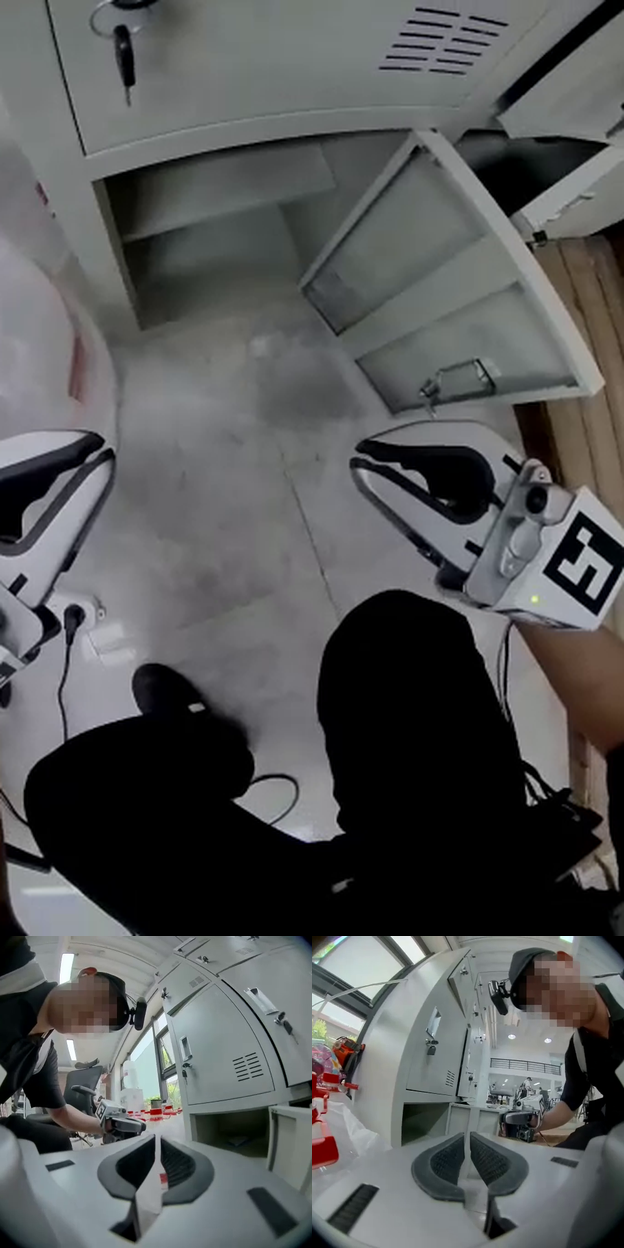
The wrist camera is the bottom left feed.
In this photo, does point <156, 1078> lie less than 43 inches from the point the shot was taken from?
no
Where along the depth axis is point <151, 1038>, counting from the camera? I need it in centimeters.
204.0 centimeters, roughly.
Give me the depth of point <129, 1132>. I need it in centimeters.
Estimated at 28.0 centimeters.
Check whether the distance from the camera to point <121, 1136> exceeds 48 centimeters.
no
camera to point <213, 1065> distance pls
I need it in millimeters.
Around 240 millimeters.
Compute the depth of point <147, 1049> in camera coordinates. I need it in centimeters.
Around 222.0 centimeters.
